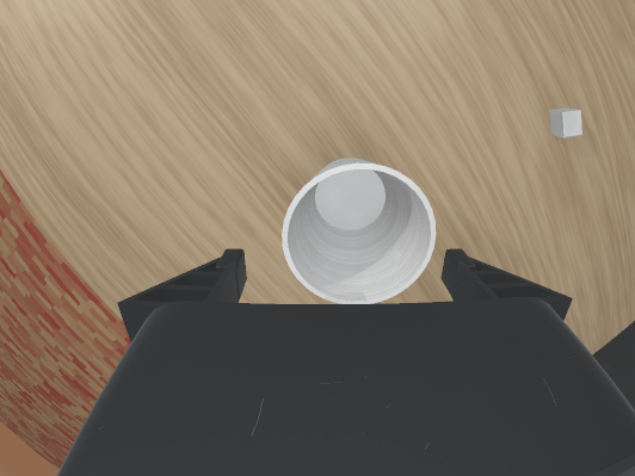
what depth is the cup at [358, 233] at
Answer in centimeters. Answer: ~25.4 cm
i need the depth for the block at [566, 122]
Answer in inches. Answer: ~7.9 in
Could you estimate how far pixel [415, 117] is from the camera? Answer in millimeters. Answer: ~227 mm
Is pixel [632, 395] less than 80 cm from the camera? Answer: Yes
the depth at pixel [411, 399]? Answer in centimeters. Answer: ~6.1 cm
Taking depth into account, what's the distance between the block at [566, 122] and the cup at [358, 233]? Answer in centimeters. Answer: ~18.4 cm
